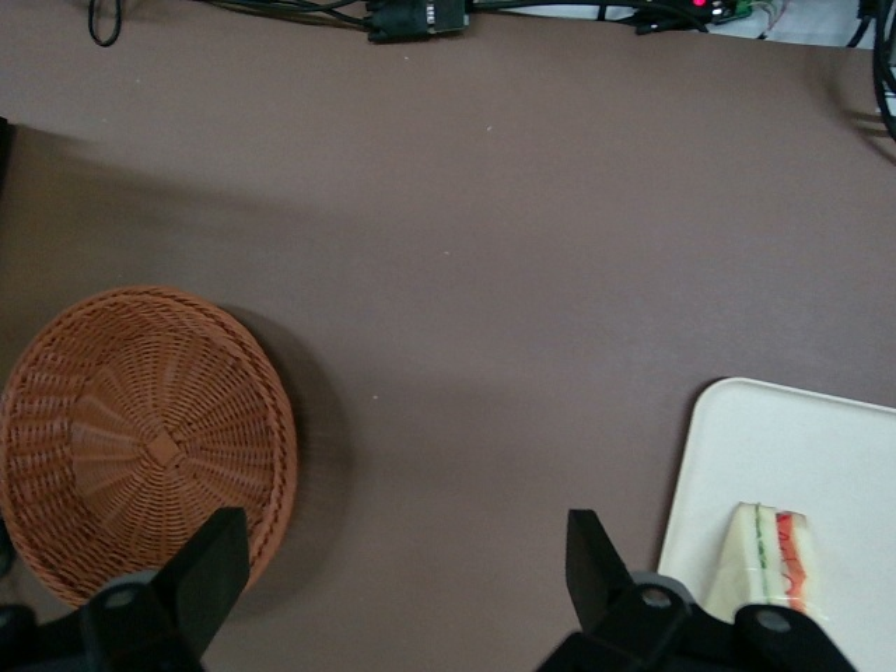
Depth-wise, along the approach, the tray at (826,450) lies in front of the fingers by 24.4 centimetres.
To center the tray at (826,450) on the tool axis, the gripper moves 30.4 centimetres right and 7.2 centimetres down.
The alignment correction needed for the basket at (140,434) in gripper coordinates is 27.7 centimetres left and 8.9 centimetres down.
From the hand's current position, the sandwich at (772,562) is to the right.
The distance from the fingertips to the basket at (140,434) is 44.2 centimetres.
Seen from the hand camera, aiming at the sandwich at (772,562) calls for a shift down.
